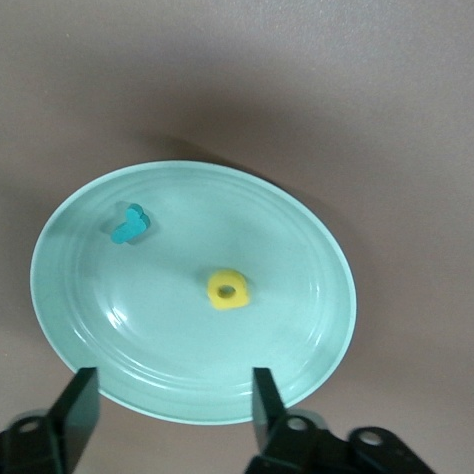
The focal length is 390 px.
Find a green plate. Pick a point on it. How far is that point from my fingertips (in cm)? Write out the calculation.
Where the fingertips would meet: pixel (174, 384), depth ≈ 16.4 cm
Green plate: pixel (296, 244), depth ≈ 22.3 cm
Ahead = object depth − fingertip depth = 22.3 − 16.4 = 5.9 cm
Right of the fingertips ≈ 6.6 cm
Down from the fingertips ≈ -5.9 cm
Straight-line distance = √(ahead² + right² + down²) = √(5.9² + 6.6² + (-5.9)²) = 10.6 cm
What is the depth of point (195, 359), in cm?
28.0
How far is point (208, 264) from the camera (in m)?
0.242
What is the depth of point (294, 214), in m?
0.206
